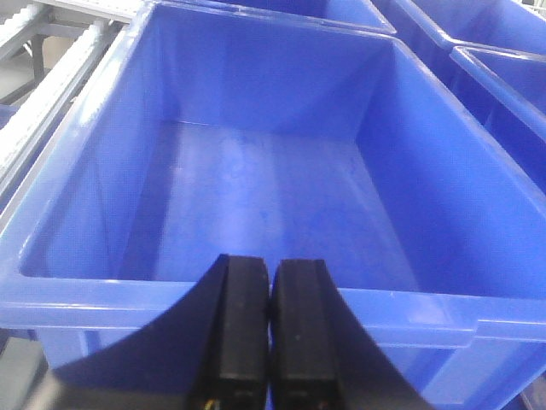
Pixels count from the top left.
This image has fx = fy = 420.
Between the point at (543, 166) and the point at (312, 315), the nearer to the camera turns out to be the point at (312, 315).
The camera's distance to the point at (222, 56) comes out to 58.3cm.
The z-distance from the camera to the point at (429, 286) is 43.0cm.
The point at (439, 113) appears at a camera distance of 45.0cm.
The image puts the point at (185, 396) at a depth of 5.7cm.
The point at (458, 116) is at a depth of 41.9cm.
